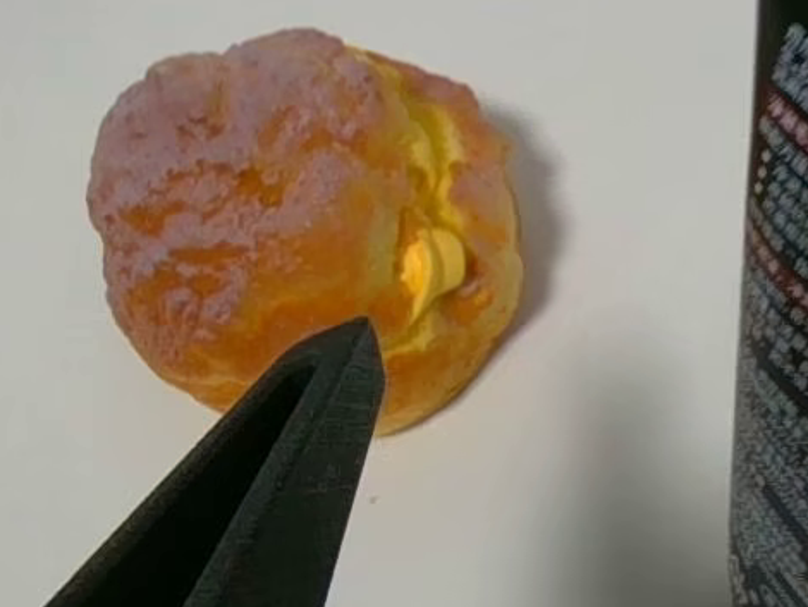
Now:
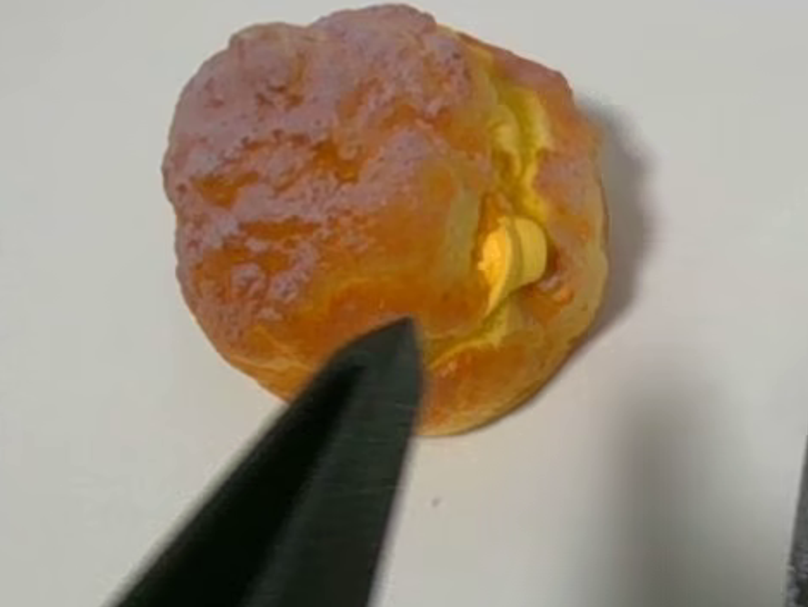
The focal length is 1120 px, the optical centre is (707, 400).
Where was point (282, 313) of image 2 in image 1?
[217, 333]
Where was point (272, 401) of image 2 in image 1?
[210, 414]
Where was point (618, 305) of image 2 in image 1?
[535, 304]
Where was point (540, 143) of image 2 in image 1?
[452, 156]
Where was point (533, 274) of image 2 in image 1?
[453, 281]
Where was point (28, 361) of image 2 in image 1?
out of view
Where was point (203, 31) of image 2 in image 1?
[109, 55]
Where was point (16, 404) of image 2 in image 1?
out of view
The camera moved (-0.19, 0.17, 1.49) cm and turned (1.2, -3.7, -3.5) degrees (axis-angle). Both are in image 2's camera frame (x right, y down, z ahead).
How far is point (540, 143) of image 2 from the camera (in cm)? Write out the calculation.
Same point in image 1: (452, 156)
Lens distortion: small
Corrected for the turn = (452, 156) rotated by (-1.2, 3.7, 3.5) degrees = (542, 171)
Parallax in y = 171 - 143 = 28 px
Pixels from centre = 171 - 400 = -229 px
Depth = (focal length · move down - pixels from centre · move ahead) / parallax = (1120 · 0.17 - (-229) · 1.49) / 28 = (190.4 - (-341.21)) / 28 = 531.61 / 28 = 19.0 cm
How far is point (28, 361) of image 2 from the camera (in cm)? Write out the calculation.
Same point in image 1: out of view, so can't triangulate
Depth ≈ 23.6 cm
